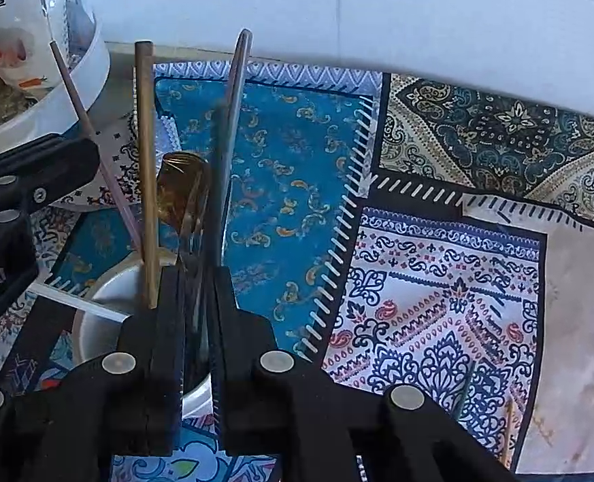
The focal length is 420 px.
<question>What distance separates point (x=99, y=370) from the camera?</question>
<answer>2.9 inches</answer>
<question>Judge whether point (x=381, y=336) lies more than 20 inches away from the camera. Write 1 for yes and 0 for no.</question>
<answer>0</answer>
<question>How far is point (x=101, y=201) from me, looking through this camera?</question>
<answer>13.4 inches</answer>
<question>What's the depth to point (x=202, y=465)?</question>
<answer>10.2 inches</answer>
